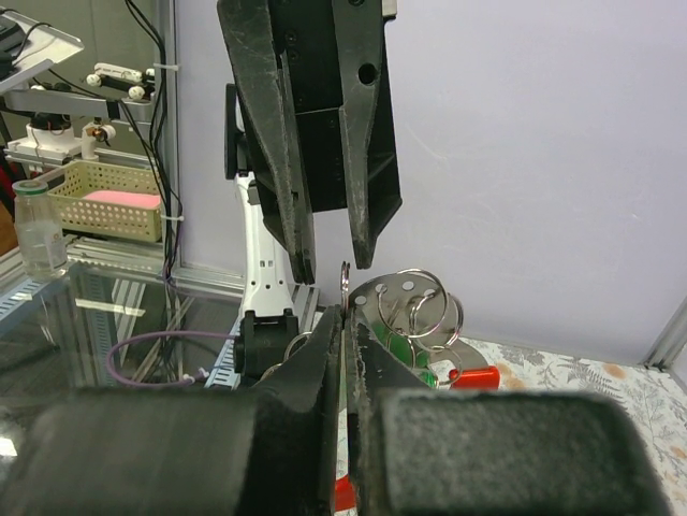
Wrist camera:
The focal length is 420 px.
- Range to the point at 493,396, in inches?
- Maybe 1.4 inches.
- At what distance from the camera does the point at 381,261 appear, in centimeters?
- Roughly 81.9 centimeters.
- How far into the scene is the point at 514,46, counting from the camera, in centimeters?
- Roughly 63.0 centimeters from the viewpoint.
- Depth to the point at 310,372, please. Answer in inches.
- 3.4 inches from the camera.
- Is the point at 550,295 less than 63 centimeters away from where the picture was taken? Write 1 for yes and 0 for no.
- 0
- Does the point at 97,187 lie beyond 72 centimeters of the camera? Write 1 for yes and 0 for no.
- 1
